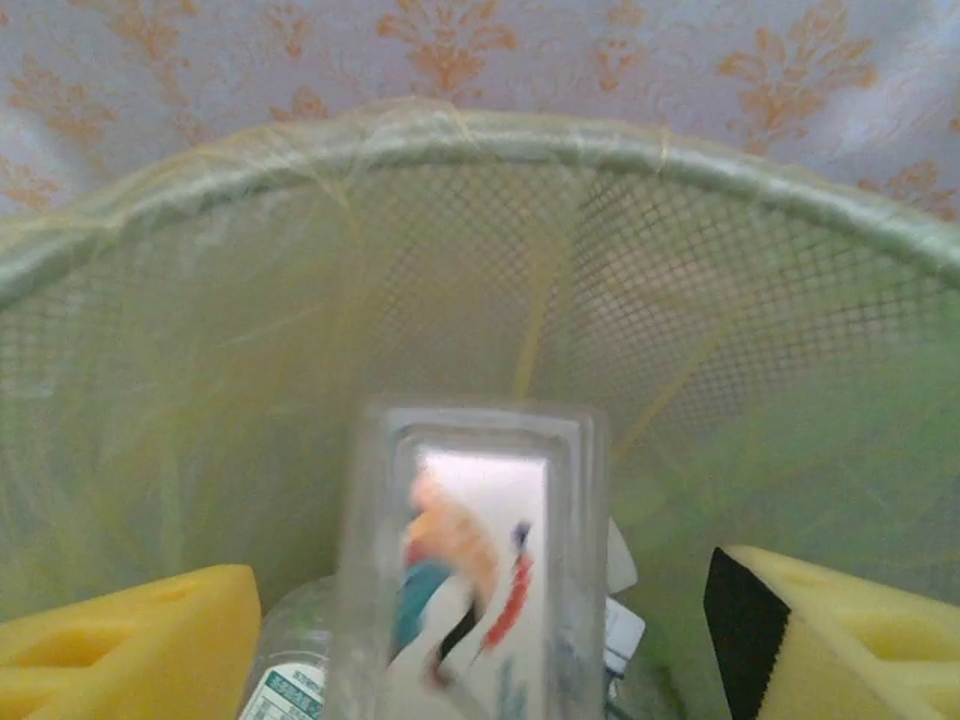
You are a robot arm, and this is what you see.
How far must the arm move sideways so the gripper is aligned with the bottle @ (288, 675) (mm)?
54 millimetres left, approximately.
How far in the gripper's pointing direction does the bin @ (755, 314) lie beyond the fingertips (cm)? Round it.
Around 6 centimetres forward.
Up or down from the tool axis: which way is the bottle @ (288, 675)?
Move down.
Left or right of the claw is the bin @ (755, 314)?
Pretty sure it's right.
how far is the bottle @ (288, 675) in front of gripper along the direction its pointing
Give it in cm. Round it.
4 centimetres.
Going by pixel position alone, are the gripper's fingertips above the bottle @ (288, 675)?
Yes.
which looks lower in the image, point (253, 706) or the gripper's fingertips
In the image, point (253, 706) appears lower than the gripper's fingertips.
